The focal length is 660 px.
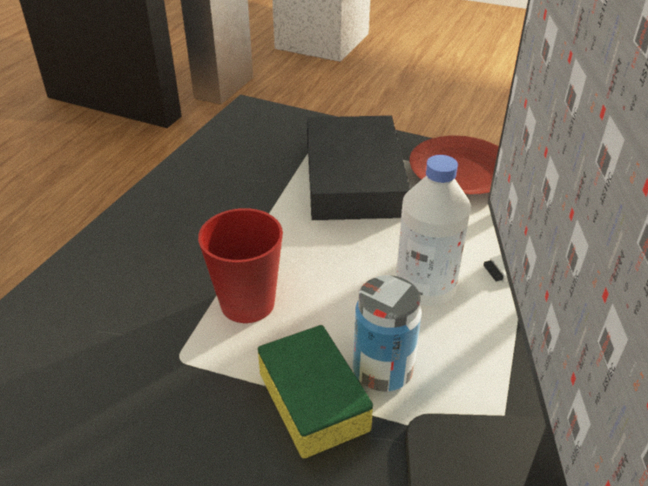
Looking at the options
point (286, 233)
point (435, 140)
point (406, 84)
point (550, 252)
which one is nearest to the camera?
point (550, 252)

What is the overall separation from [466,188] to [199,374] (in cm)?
44.5

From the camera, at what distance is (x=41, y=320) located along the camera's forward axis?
71.6 centimetres

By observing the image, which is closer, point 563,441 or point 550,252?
point 563,441

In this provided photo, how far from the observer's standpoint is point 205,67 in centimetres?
259.6

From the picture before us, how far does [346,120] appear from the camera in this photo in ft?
3.149

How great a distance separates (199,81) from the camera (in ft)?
8.700

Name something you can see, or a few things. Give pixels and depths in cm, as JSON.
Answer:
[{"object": "bottle", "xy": [434, 232], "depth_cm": 66.6}, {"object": "box", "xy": [355, 168], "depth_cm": 86.5}, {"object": "cup", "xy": [243, 278], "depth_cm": 65.7}, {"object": "sponge", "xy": [314, 390], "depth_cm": 59.7}]

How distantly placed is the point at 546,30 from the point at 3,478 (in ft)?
1.873

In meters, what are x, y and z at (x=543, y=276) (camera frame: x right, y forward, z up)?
(0.154, 0.464, -0.023)

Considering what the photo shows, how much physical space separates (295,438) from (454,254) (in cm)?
25.1

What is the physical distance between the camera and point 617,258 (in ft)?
1.121

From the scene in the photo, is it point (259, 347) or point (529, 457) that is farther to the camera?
point (259, 347)

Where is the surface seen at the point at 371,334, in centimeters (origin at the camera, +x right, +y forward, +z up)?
(4.2, 59.2, -8.1)

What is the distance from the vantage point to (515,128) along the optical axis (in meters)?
0.549

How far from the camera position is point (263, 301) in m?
0.696

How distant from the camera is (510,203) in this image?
0.559 meters

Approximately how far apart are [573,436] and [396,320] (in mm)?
203
